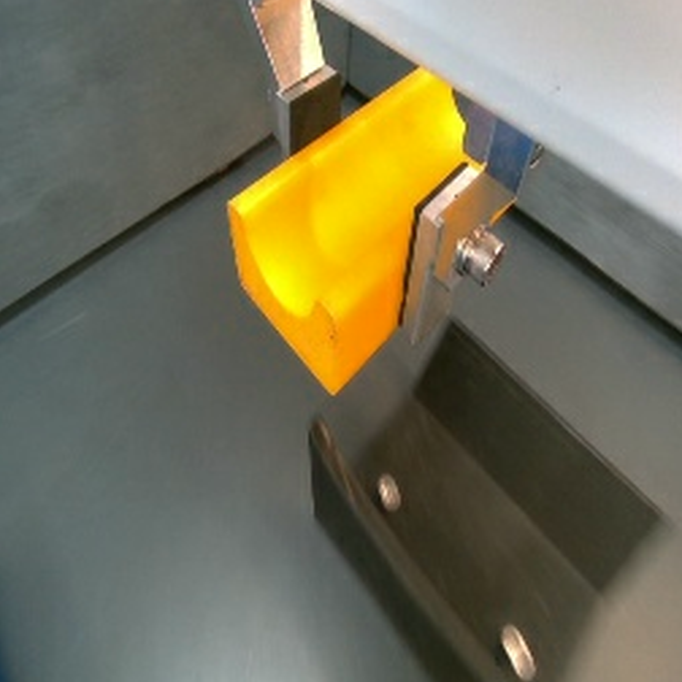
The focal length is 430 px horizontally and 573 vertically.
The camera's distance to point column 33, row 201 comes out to 27.1cm.
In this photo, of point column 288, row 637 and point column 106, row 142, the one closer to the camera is point column 288, row 637.
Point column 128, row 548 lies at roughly 21.0cm from the camera.
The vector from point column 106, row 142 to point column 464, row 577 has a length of 30.4cm.
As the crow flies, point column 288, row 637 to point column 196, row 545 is 5.8cm.
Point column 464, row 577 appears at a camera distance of 20.0cm.
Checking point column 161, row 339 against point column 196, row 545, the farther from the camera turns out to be point column 161, row 339.
